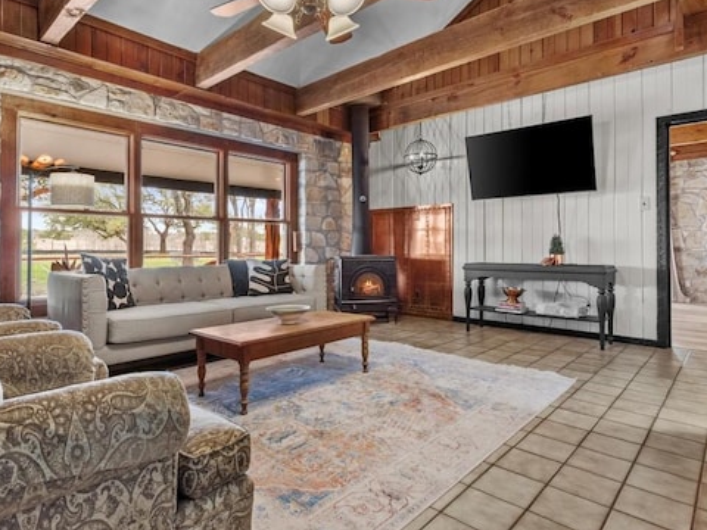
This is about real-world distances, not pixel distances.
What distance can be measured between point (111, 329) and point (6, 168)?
1.63 meters

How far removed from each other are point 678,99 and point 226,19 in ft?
14.5

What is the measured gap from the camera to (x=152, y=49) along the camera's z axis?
12.9 feet

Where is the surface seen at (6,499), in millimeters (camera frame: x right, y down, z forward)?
(-651, 439, 820)

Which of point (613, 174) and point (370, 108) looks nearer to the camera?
point (613, 174)

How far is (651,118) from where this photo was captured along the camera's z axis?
4376 mm

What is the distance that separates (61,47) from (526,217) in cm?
492

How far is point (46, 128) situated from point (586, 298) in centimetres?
559

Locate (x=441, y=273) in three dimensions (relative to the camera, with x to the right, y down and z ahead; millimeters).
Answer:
(1183, 99, 5953)

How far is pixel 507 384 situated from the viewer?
317 cm

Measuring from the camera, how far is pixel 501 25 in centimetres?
359

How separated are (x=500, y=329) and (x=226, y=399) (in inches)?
139

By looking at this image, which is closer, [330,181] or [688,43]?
[688,43]

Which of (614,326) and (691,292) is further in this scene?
(691,292)

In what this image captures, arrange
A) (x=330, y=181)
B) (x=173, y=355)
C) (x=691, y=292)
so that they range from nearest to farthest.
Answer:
1. (x=173, y=355)
2. (x=330, y=181)
3. (x=691, y=292)

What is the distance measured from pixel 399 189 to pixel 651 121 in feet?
10.0

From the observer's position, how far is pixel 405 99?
18.5 feet

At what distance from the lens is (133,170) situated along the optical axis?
4206mm

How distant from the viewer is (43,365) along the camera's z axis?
1.56 m

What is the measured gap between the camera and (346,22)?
2.56m

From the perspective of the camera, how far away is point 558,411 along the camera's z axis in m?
2.73

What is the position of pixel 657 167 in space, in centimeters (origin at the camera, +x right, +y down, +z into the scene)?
(300, -98, 435)

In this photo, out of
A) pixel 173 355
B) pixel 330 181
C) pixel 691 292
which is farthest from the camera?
pixel 691 292
